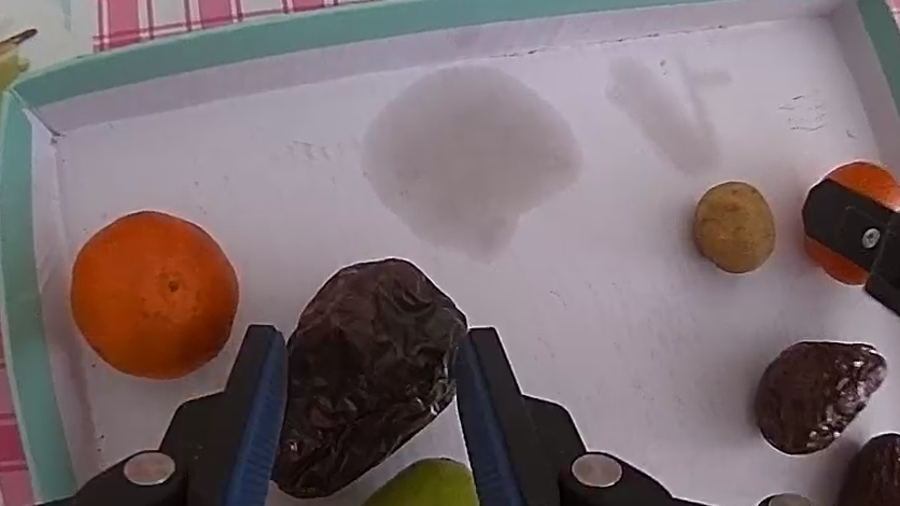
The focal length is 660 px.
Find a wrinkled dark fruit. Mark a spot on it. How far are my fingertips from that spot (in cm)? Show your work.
Where the fingertips would meet: at (362, 342), depth ≈ 13.1 cm
Wrinkled dark fruit: at (374, 342), depth ≈ 12.0 cm
Forward = object depth - fingertip depth = 12.0 - 13.1 = -1.1 cm
Right of the fingertips ≈ 0.2 cm
Down from the fingertips ≈ -0.3 cm
Distance = √(forward² + right² + down²) = √((-1.1)² + 0.2² + (-0.3)²) = 1.2 cm
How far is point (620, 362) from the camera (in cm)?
16.4
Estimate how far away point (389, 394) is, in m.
0.118
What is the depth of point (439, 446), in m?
0.152
